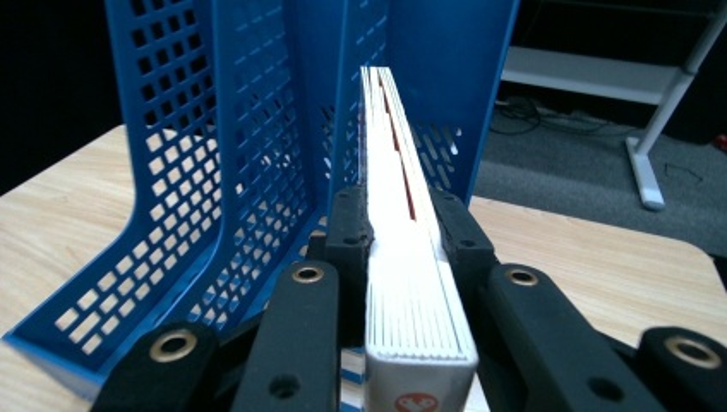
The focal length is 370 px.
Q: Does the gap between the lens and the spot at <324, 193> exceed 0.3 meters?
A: Yep.
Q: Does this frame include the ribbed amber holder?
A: Nope.
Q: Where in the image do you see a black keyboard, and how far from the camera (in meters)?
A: I'd need a view that shows the black keyboard, and this one doesn't.
